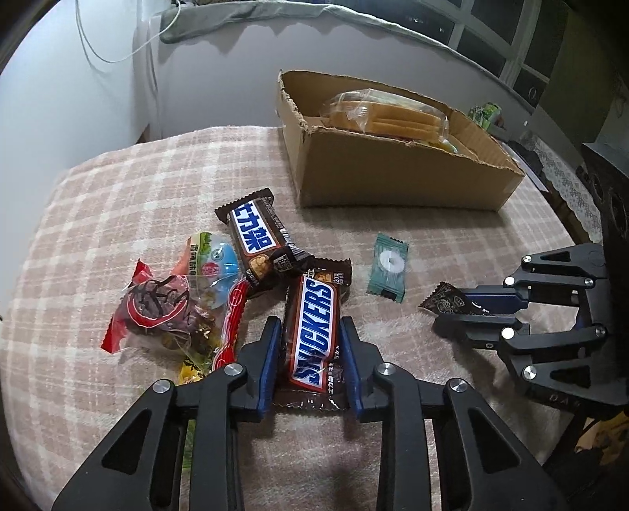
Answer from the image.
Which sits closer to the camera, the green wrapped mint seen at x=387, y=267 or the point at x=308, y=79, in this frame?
the green wrapped mint seen at x=387, y=267

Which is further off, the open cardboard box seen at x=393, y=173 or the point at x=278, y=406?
the open cardboard box seen at x=393, y=173

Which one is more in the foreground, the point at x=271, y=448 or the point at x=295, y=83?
the point at x=271, y=448

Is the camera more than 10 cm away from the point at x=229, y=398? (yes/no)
no

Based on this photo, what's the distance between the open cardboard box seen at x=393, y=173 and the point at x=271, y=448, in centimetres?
approx. 17.6 cm

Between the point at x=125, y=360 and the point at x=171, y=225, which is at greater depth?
the point at x=171, y=225

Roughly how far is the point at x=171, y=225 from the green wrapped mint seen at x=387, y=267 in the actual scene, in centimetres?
approx. 15.0 cm

